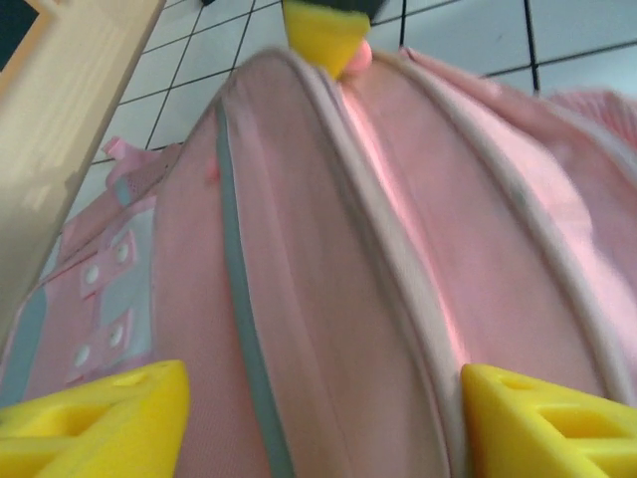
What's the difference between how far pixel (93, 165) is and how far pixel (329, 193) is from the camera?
It's 369 millimeters deeper.

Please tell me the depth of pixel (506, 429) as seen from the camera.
73 millimeters.

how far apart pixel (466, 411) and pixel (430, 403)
Around 9 millimeters.

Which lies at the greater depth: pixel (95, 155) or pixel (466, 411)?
That's pixel (95, 155).

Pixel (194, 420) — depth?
149 millimeters, roughly.

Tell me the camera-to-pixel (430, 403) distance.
92 millimeters.

